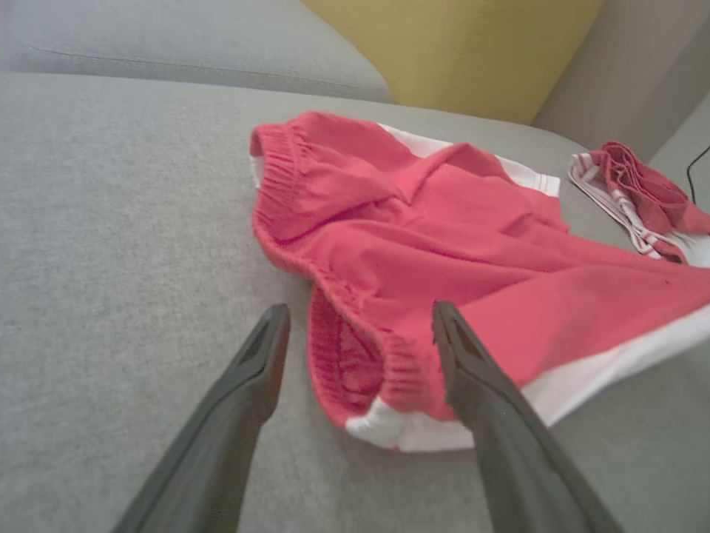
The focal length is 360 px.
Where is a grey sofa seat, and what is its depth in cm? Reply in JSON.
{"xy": [242, 43], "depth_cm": 50.1}
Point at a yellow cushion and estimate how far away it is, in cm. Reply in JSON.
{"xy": [468, 56], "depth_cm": 58.9}
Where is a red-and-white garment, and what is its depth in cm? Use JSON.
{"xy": [413, 220], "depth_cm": 19.5}
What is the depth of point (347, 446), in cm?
14.8
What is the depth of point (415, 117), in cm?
42.4
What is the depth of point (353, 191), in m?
0.18
